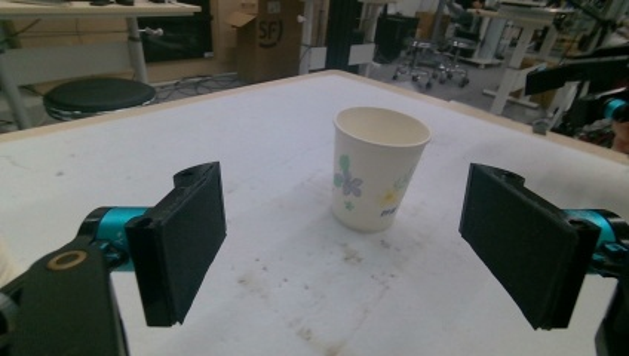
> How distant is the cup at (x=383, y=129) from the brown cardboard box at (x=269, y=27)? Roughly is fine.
2.51 meters
